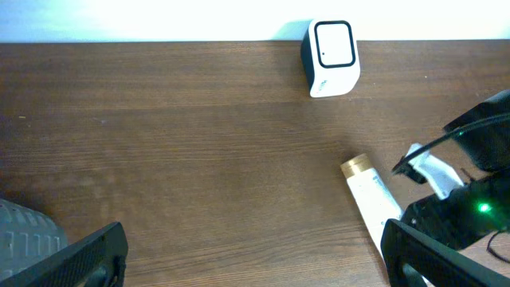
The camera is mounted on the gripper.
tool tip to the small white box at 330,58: 0.428m
